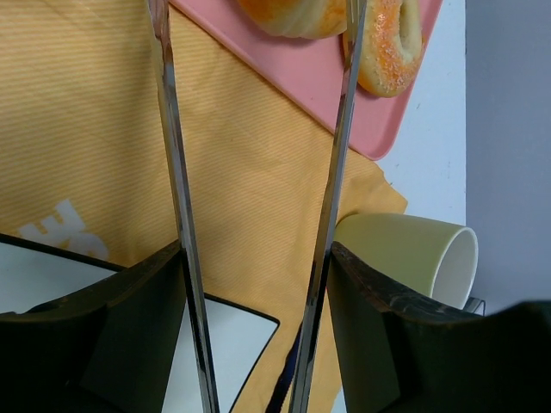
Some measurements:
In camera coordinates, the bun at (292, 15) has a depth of 19.0 centimetres.
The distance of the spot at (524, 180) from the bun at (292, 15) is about 48.6 centimetres.
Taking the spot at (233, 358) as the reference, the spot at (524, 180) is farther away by 26.0 centimetres.
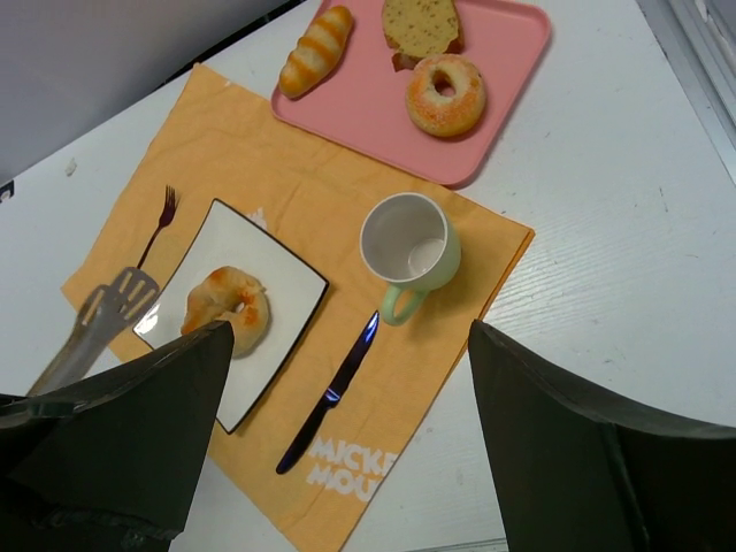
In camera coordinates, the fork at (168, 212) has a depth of 65.0 centimetres.
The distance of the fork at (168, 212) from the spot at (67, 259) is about 22.3 centimetres.
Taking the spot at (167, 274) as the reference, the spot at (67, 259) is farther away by 9.6 centimetres.
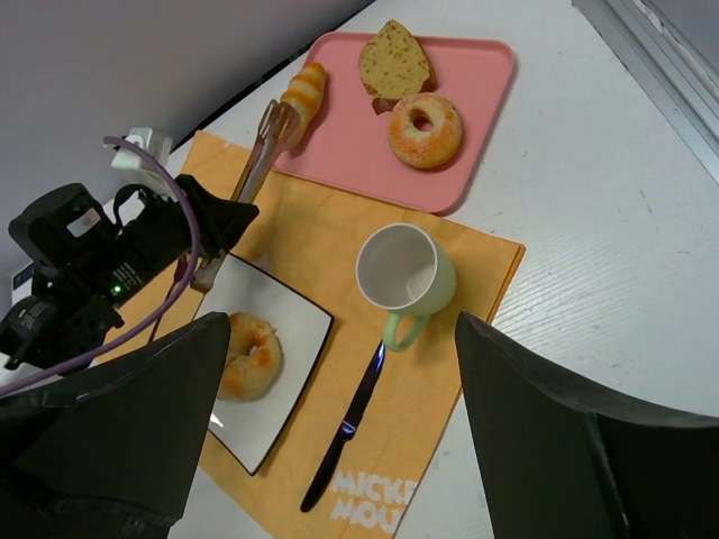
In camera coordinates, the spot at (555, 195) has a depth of 45.0 centimetres.
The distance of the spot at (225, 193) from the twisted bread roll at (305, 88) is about 20.0 centimetres.
